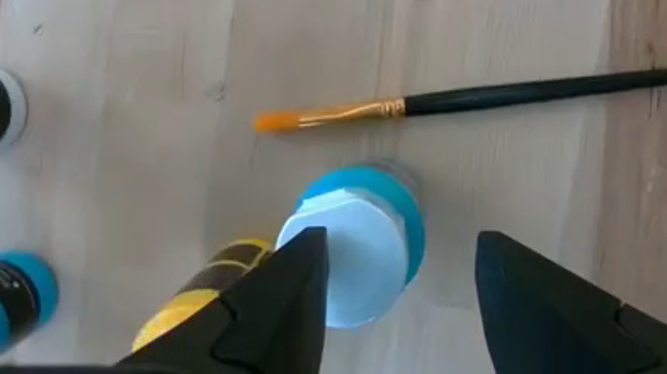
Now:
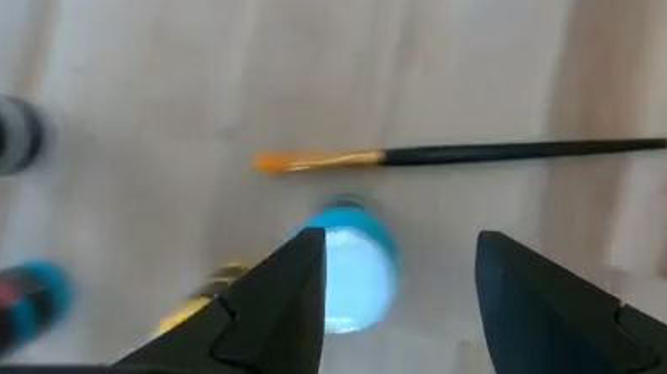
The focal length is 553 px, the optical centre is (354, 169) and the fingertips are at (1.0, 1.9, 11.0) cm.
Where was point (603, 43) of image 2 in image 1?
out of view
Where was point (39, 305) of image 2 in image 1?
[17, 303]
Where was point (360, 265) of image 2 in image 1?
[376, 241]
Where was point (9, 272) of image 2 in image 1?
out of view
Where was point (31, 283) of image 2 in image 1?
[6, 278]
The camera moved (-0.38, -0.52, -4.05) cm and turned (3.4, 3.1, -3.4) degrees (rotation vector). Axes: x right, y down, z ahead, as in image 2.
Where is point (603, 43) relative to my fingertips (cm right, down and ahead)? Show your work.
Same point in image 1: out of view, so can't triangulate
Depth ≈ 24.5 cm
Right of the camera = (x - centre x) * depth / focal length = (603 - 354) * 24.5 / 553 = 11.0 cm
Down from the camera = (y - centre y) * depth / focal length = (43 - 169) * 24.5 / 553 = -5.6 cm
From the fingertips = (right, down, depth) - fingertips = (11.0, -5.6, 24.5) - (1.0, 1.9, 11.0) = (10.0, -7.5, 13.5) cm
Between the fingers? no
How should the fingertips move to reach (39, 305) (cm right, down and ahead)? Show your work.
Same point in image 1: (17, 303)
Lens distortion: small
Corrected for the turn = (17, 303) rotated by (-3.4, -3.1, 3.4) degrees = (-40, 321)
Disparity in x = -40 - 39 = -79 px
Pixels from centre = -40 - 354 = -394 px
Depth = (focal length * move right - pixels from centre * move ahead) / disparity = (553 * (-0.38) - (-394) * (-4.05)) / (-79) = (-210.14 - 1595.7) / (-79) = -1805.84 / (-79) = 22.9 cm
Right of the camera ≈ -13.2 cm
Down from the camera ≈ 5.7 cm
From the fingertips = (right, down, depth) - fingertips = (-13.2, 5.7, 22.9) - (1.0, 1.9, 11.0) = (-14.2, 3.8, 11.9) cm
Between the fingers? no
